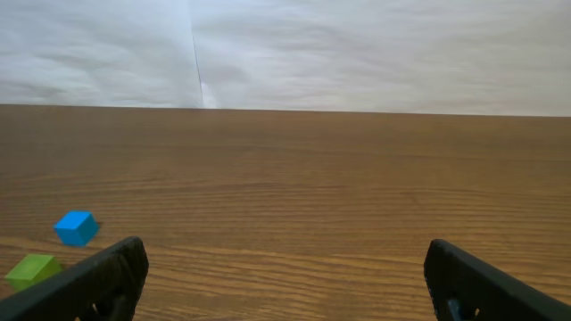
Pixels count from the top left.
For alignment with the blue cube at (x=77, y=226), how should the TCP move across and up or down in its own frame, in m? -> left 0.23 m and down 0.13 m
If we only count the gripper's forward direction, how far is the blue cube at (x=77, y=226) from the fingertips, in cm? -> 16 cm
